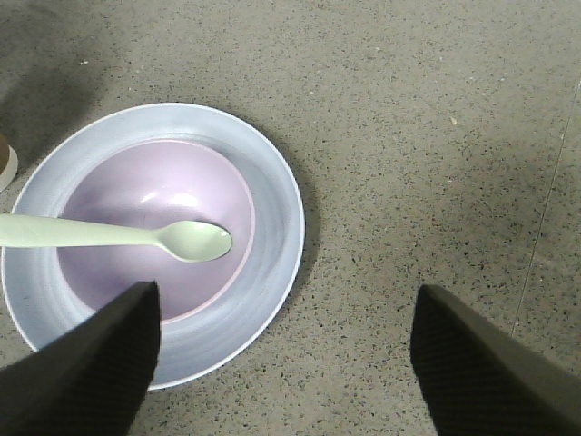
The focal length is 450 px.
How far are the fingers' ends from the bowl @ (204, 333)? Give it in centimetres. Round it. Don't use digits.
twenty-one centimetres
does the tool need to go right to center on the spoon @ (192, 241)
no
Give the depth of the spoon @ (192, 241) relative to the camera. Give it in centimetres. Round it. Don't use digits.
thirty-three centimetres
